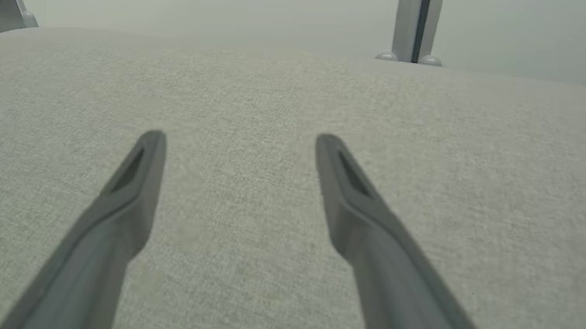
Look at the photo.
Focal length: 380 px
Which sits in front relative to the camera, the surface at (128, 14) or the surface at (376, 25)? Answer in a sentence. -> In this photo, of the surface at (128, 14) and the surface at (376, 25), the one closer to the camera is the surface at (376, 25).
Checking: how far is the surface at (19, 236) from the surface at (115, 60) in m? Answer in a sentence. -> The estimated distance from the surface at (115, 60) to the surface at (19, 236) is 0.243 metres.
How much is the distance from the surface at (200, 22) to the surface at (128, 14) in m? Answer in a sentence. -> The straight-line distance between the surface at (200, 22) and the surface at (128, 14) is 0.200 metres.
